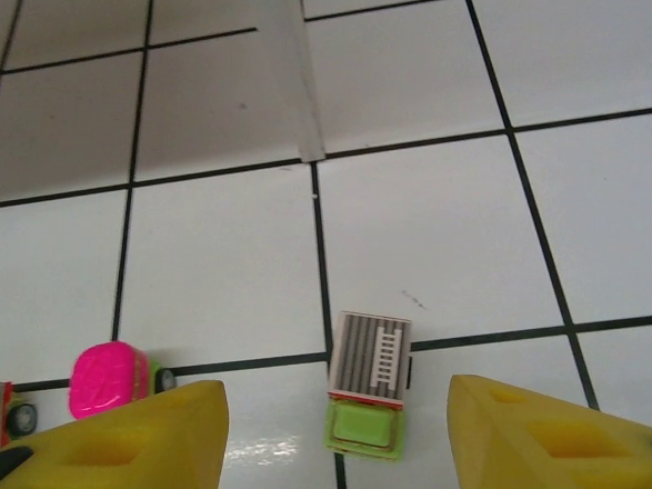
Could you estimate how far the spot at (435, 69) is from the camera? The depth is 9.4 inches.
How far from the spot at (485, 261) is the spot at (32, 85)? They're about 11.4 inches apart.
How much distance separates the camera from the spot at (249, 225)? Somewhere near 8.5 inches.
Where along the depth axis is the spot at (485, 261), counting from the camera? It's about 7.7 inches away.
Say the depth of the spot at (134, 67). It's roughly 10.6 inches from the lens.
